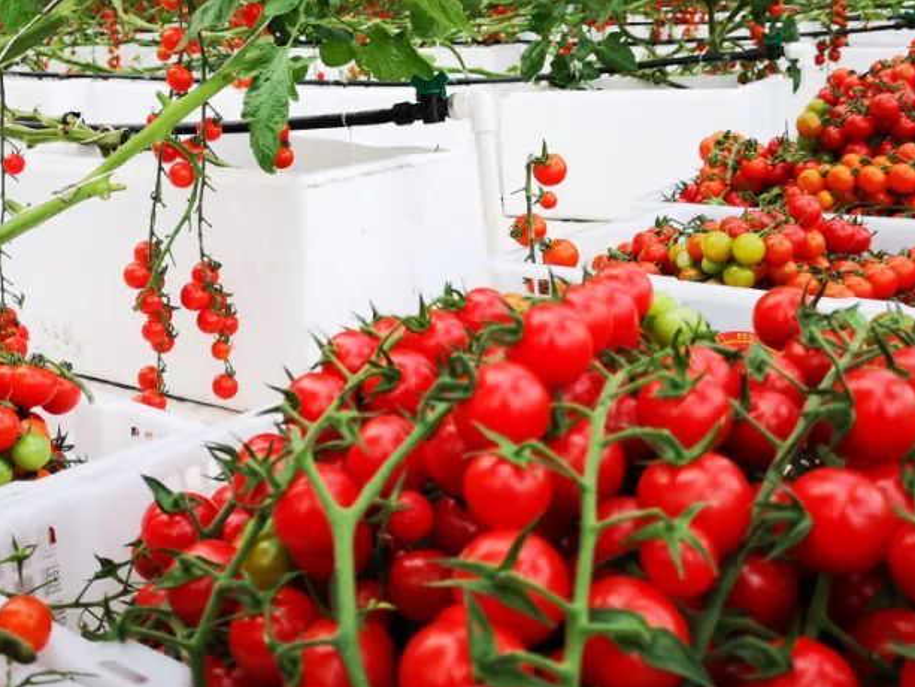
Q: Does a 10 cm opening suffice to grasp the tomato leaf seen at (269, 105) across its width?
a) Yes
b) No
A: a
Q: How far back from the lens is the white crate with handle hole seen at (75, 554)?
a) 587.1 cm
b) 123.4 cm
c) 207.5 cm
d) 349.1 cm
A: b
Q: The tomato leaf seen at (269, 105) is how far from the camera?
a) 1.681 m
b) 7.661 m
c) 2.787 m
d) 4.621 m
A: a
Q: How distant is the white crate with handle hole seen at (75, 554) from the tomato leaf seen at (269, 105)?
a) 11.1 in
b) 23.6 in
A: b
